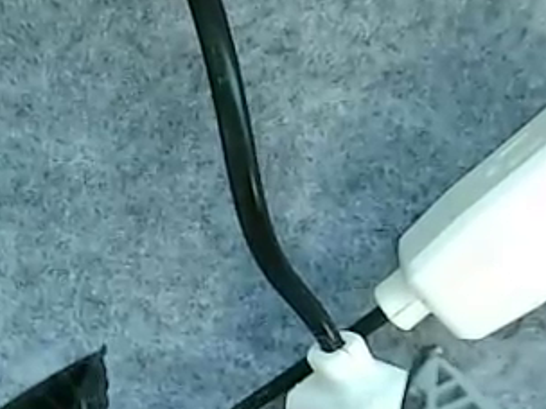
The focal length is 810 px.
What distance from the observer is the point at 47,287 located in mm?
188

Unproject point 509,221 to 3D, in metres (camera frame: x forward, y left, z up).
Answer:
(0.147, -0.040, -0.003)

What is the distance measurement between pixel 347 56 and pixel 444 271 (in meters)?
0.055

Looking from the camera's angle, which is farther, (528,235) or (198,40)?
(198,40)

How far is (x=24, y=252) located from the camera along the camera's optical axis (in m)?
0.188

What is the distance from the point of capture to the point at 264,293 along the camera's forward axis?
0.182 metres

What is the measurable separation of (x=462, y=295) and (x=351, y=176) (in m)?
0.041

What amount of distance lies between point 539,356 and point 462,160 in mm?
43

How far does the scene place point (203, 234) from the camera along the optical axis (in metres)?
0.184

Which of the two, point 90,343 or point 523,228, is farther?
point 90,343

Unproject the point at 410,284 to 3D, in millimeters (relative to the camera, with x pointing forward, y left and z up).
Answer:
(154, -25, -15)

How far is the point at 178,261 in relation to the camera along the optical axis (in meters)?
0.184

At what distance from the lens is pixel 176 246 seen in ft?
0.605

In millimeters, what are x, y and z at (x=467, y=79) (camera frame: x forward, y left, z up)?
(178, -39, 25)

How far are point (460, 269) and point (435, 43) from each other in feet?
0.176

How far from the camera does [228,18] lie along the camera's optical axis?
0.600ft

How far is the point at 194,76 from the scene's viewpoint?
0.602 ft

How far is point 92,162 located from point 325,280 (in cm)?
6.0

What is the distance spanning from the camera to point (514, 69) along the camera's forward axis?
0.582ft

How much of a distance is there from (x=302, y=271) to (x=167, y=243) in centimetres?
3.1
